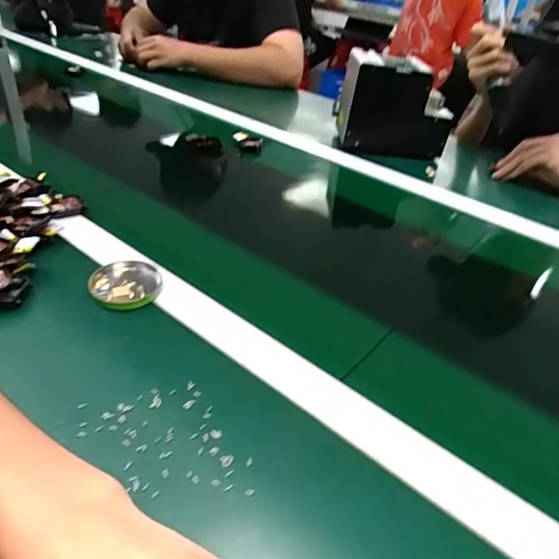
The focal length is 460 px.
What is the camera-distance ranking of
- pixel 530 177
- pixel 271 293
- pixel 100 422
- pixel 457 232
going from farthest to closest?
1. pixel 457 232
2. pixel 530 177
3. pixel 271 293
4. pixel 100 422

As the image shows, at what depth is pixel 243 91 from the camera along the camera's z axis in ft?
3.60

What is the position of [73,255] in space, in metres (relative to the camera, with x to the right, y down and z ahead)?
(-0.212, -0.025, 0.468)

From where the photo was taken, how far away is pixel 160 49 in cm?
90.0

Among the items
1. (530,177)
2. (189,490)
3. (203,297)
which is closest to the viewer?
(189,490)

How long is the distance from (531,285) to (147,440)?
91.4 cm

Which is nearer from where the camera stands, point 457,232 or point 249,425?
point 249,425

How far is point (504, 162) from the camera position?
30.24 inches

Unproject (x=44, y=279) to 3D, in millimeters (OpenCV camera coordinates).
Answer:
(-224, 0, 435)

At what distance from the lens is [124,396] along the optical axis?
0.34m

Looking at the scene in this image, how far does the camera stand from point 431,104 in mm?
789

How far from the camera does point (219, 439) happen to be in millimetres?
322

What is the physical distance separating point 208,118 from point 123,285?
56.9cm

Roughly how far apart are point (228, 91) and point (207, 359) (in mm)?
885

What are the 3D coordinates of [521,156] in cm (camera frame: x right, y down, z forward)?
(40.0, -20.2, 75.2)

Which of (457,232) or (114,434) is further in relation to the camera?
(457,232)

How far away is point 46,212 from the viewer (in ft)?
1.67

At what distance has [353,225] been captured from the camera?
2.866ft

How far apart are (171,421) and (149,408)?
2.1cm

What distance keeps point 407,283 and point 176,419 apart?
70.8 cm

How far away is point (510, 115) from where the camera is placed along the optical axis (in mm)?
921

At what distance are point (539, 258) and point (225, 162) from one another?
93.9cm

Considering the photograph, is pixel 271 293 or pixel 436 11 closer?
pixel 271 293
